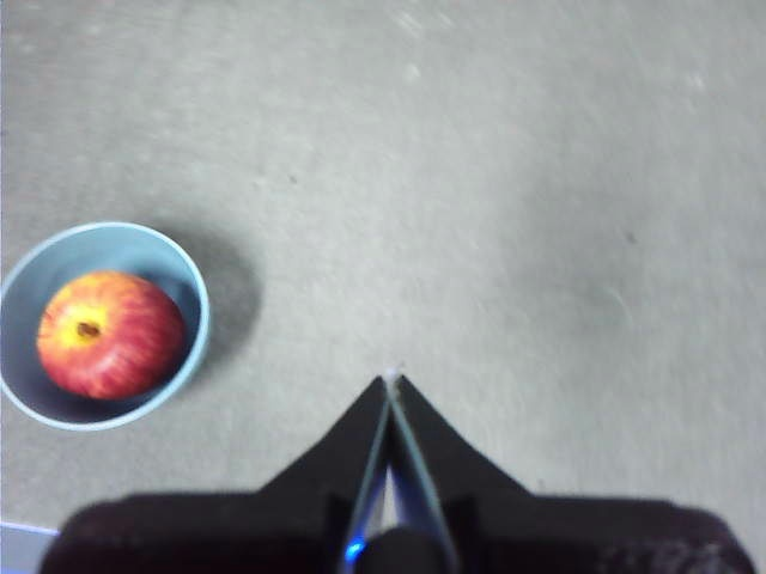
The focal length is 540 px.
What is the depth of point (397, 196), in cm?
39.4
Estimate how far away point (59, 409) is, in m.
0.303
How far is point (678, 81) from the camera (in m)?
0.429
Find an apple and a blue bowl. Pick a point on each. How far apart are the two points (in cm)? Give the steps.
Apple: at (110, 334), depth ≈ 29.3 cm
Blue bowl: at (128, 248), depth ≈ 34.3 cm
Gap across the image ≈ 5.2 cm
Depth gap = 34.3 − 29.3 = 5.0 cm
Distance = √(gap across the image² + depth gap²) = √(5.2² + 5.0²) = 7.2 cm
